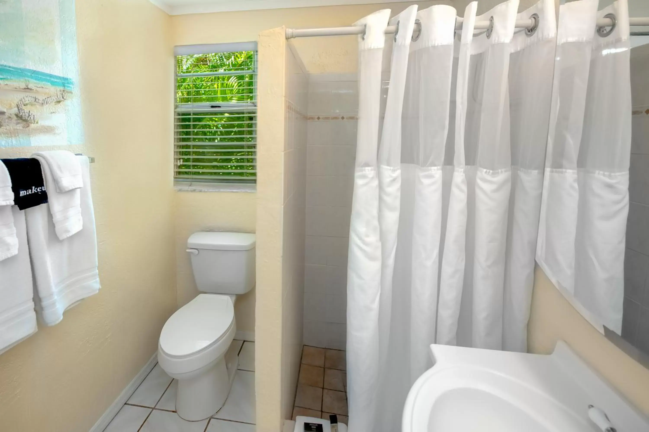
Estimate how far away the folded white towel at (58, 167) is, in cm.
121.6
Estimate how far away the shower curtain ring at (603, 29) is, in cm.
74.4
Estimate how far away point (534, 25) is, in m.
0.945
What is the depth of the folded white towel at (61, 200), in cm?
121.5
